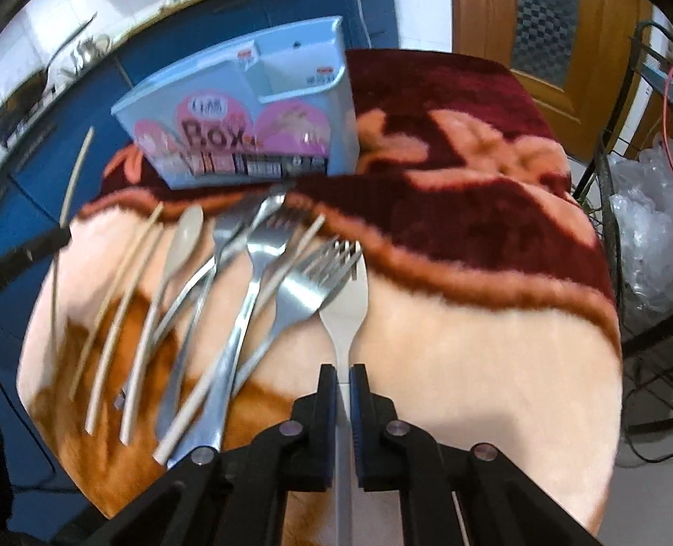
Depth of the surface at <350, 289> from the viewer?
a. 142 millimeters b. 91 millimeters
a
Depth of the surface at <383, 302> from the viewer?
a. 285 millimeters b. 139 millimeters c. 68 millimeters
b
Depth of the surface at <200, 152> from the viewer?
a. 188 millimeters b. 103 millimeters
a
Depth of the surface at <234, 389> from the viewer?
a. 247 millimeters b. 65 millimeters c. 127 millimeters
c
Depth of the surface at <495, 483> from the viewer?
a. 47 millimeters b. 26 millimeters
a
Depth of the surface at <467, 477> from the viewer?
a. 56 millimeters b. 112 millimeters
a
